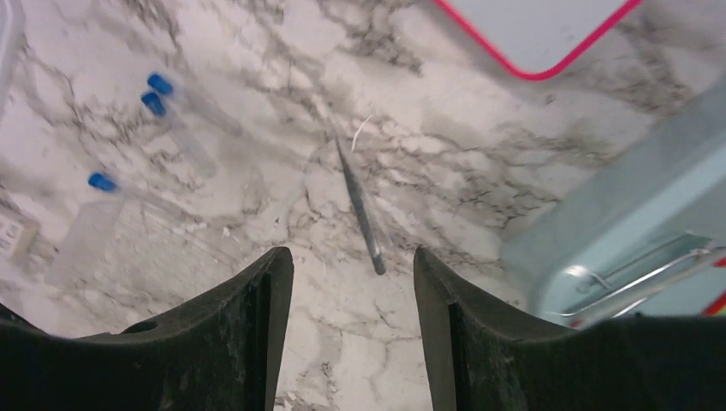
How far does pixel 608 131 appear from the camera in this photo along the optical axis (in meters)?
0.30

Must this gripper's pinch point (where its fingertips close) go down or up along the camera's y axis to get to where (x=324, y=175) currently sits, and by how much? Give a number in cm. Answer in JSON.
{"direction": "up", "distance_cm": 4.6}

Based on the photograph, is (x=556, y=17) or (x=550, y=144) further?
(x=550, y=144)

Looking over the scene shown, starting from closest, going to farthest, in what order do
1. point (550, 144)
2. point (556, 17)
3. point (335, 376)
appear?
point (556, 17) < point (550, 144) < point (335, 376)

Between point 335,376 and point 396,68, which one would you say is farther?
point 335,376

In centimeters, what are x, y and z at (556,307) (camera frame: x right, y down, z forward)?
(15.9, 8.3, 30.6)

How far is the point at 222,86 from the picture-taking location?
0.31 m

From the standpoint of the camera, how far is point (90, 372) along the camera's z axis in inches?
1.77

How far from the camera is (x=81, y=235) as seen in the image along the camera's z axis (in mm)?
327

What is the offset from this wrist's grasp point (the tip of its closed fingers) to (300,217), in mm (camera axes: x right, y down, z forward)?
(-50, -10, 166)

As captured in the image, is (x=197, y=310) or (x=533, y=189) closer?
(x=197, y=310)

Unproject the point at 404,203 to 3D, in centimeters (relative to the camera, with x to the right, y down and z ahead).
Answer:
(3.3, -0.3, 30.9)

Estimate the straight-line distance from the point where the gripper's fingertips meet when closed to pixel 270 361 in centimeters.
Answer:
5.2

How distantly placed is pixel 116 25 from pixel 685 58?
0.46 m

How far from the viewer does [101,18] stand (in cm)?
30.9

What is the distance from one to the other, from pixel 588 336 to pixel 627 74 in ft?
1.10

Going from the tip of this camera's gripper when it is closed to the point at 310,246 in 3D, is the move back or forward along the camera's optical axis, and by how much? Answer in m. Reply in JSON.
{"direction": "forward", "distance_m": 0.168}

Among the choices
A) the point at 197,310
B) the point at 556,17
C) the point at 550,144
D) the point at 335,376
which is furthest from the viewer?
the point at 335,376

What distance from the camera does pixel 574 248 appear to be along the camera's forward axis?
301 millimetres

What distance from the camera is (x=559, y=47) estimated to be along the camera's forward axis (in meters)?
0.24

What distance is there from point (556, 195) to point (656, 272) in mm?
102

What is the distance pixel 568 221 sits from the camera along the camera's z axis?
30.1cm

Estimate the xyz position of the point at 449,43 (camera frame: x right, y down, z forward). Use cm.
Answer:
(6.7, -13.2, 29.6)

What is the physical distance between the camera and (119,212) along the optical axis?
0.32 metres

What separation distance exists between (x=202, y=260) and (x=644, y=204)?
0.37 meters

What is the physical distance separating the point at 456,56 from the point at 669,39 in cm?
16.6

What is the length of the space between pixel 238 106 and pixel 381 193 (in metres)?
0.14
